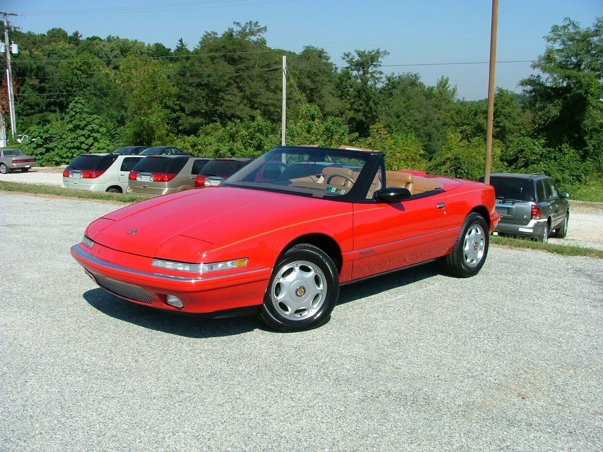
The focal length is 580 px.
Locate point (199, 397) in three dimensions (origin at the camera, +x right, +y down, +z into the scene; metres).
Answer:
(-0.59, 1.00, 3.39)

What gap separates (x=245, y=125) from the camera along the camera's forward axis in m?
34.6

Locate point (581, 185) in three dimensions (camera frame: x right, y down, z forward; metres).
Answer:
(16.08, -2.30, 33.47)

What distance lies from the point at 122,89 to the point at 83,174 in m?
57.1

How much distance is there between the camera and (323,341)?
439cm

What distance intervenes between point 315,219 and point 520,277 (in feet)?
10.3

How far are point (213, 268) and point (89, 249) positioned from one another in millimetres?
1275

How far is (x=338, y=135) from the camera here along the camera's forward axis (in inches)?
1288

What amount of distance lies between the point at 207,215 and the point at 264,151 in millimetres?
28223

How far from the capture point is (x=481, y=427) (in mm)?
3213

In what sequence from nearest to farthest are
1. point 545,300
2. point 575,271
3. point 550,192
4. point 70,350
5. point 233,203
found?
point 70,350, point 233,203, point 545,300, point 575,271, point 550,192

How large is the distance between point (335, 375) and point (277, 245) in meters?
1.08

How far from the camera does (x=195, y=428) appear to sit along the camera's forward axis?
306 cm

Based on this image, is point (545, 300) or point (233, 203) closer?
point (233, 203)

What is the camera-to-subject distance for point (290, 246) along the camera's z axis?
14.8ft

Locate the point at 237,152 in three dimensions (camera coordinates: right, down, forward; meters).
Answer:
(-3.63, -4.14, 32.91)

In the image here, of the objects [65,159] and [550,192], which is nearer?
[550,192]

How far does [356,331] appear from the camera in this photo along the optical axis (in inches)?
182

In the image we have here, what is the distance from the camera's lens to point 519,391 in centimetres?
369

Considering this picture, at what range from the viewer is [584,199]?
30938 mm

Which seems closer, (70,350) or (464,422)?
(464,422)

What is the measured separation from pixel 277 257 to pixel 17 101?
3033 inches

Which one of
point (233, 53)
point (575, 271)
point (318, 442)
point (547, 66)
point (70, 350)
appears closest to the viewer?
point (318, 442)
